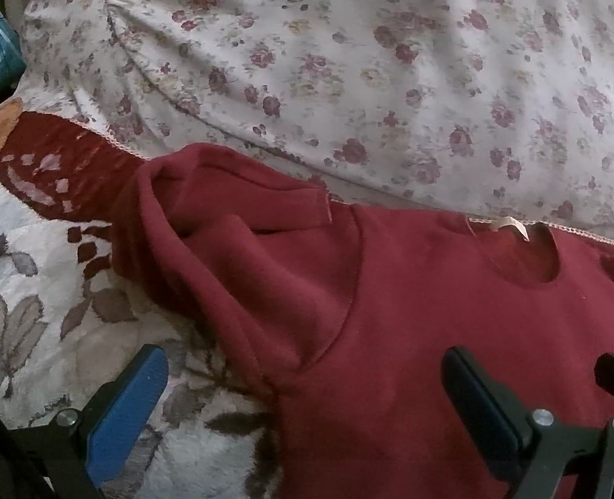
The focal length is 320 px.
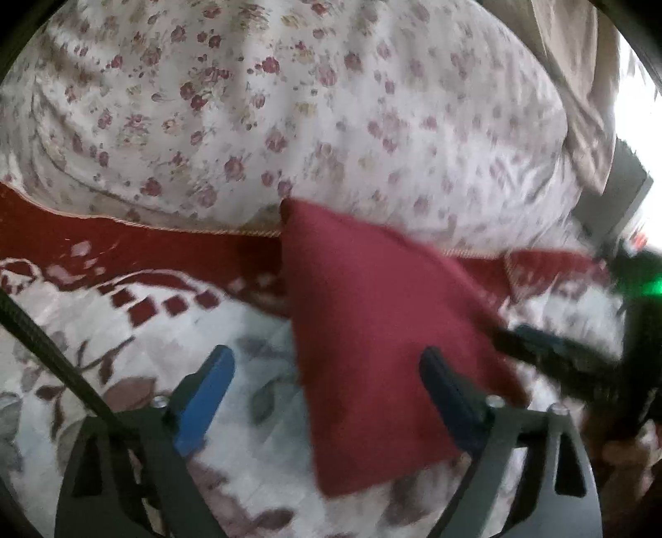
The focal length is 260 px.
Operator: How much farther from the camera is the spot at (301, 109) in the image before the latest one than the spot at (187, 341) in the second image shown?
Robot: 13.1cm
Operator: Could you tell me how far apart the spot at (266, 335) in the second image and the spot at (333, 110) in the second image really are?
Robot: 28.0cm
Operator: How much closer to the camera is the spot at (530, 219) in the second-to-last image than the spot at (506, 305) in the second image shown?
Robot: 5.0cm
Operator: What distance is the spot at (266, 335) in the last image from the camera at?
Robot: 20.6cm
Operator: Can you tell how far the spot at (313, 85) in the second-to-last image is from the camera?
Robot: 30.1cm
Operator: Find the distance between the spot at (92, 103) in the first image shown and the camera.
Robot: 33.9cm
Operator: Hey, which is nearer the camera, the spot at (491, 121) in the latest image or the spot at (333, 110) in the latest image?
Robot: The spot at (333, 110) in the latest image
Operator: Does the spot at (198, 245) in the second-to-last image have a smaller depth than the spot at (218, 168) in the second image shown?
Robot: Yes
